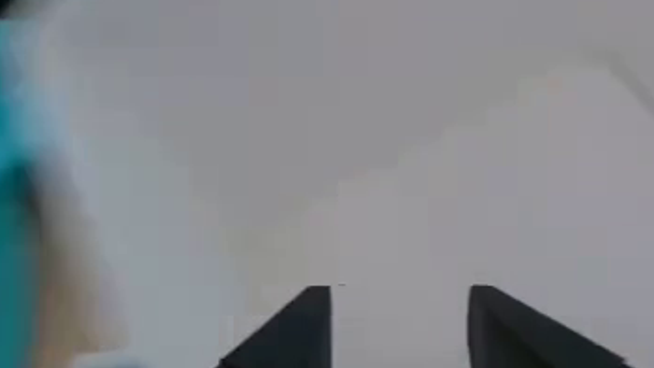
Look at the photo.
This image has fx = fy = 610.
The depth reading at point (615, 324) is 13 in.
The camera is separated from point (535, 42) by 14 in.
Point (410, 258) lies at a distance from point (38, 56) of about 9 in.
